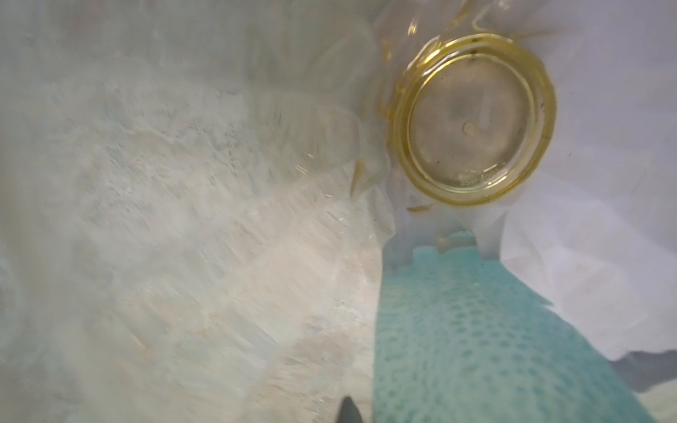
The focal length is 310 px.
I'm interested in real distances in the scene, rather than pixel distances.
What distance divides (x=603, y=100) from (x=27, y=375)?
40.5cm

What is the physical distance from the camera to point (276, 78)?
0.147m

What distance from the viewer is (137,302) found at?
0.204 m

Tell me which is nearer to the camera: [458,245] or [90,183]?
[458,245]

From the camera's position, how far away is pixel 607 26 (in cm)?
11.6

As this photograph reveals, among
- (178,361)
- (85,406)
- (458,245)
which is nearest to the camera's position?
(458,245)

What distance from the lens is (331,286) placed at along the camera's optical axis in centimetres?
17.5

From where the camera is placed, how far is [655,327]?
0.472 ft

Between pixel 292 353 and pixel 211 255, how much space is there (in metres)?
0.076

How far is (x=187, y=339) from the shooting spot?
20.7 cm

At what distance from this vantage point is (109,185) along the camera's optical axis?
181 mm

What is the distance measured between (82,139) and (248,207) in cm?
9.2

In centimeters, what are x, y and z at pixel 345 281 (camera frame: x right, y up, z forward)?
(0.4, -3.8, 17.2)

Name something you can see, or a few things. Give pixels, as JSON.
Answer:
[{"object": "amber glass", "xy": [471, 121]}]

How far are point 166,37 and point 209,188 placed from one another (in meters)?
0.064

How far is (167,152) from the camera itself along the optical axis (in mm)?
168

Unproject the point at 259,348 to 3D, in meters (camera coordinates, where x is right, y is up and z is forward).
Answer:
(-0.051, -0.083, 0.198)

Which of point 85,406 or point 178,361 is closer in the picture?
point 178,361
